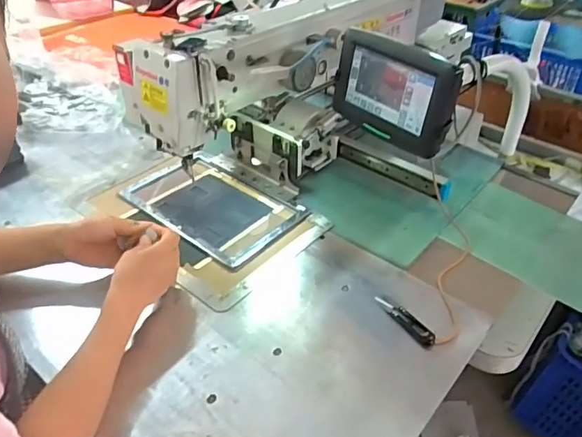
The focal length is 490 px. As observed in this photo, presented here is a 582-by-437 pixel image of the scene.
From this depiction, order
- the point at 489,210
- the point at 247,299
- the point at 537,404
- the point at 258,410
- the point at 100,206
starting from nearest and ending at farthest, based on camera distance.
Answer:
the point at 258,410 → the point at 247,299 → the point at 100,206 → the point at 489,210 → the point at 537,404

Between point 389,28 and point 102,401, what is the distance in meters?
1.010

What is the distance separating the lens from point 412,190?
93.9 centimetres

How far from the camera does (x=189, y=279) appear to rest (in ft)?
2.425

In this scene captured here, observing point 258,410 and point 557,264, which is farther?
point 557,264

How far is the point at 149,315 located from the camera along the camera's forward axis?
2.295 ft

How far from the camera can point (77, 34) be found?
6.229ft

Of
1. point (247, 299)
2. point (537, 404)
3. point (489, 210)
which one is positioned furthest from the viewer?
point (537, 404)

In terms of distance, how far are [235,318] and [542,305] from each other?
1.744ft

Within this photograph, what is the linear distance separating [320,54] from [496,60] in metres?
0.381

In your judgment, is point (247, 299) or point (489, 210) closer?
point (247, 299)

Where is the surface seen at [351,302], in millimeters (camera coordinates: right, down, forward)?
(88, 122, 715)

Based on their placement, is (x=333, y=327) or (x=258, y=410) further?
(x=333, y=327)

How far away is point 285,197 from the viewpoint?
910mm

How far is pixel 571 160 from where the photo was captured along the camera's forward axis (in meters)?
1.347

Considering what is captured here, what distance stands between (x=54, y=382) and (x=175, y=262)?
21.2cm

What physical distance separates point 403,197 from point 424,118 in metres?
0.251

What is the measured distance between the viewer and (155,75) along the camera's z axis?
0.775m

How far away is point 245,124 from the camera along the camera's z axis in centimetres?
94.3

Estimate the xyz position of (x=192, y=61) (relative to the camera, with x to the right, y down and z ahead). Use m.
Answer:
(-0.149, -0.237, 0.751)

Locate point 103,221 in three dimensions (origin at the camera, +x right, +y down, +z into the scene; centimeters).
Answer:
(-26.3, 0.4, 70.6)

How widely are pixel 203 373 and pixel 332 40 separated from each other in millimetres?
714

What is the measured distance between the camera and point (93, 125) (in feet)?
3.778
